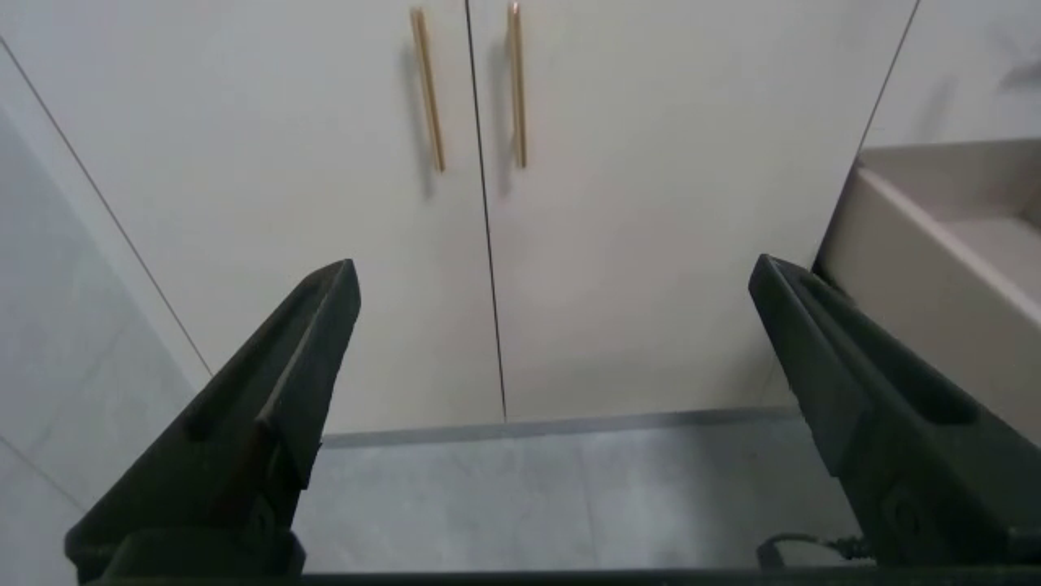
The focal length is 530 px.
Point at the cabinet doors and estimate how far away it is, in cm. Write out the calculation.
Pixel: (651, 196)
Opposite edges: (488, 210), (831, 210)
Size in pixels = 831 - 488 = 343 px
Actual size ≈ 40.7 cm
Distance = focal length × actual size / size in pixels = 530 × 40.7 / 343 = 62.9 cm
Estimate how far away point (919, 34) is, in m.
0.503
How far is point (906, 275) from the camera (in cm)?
53.4
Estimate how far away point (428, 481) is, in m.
0.908
